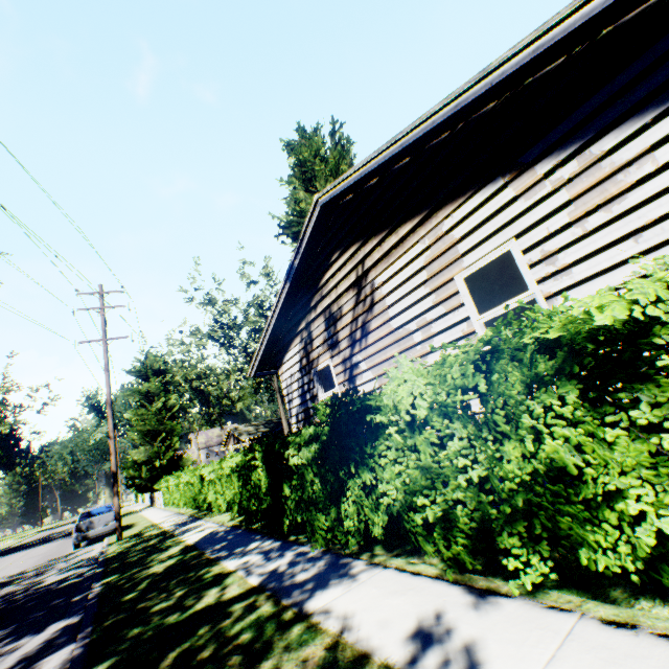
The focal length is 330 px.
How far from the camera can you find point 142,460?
35219mm

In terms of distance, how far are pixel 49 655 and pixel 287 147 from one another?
23.2 metres

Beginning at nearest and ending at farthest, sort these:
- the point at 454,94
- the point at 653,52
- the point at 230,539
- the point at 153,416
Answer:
1. the point at 653,52
2. the point at 454,94
3. the point at 230,539
4. the point at 153,416

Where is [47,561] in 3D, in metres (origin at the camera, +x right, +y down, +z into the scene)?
(-12.28, 9.73, 14.31)

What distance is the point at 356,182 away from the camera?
21.2ft

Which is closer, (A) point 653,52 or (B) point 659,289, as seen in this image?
(B) point 659,289

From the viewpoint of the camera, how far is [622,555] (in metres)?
2.19

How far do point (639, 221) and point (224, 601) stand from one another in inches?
263

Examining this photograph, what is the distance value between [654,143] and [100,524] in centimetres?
2224

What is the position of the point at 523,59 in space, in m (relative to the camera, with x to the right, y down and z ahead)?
(2.15, -3.14, 3.81)

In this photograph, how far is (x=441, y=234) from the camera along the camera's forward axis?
5477 millimetres

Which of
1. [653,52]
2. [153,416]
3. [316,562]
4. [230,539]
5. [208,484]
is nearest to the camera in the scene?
[653,52]

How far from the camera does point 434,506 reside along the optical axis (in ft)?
11.7

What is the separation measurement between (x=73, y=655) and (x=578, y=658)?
17.9 ft

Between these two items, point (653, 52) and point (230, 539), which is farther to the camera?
point (230, 539)

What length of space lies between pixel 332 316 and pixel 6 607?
10.5 metres

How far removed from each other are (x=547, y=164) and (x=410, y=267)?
2464 mm

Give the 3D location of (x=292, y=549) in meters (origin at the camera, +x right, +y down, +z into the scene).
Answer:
(-0.75, 3.80, 5.91)

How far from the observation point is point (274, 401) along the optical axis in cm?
6681

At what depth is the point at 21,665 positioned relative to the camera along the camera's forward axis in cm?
454

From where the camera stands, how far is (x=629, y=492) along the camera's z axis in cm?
226

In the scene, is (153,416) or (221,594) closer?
(221,594)

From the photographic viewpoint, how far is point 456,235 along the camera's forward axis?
207 inches
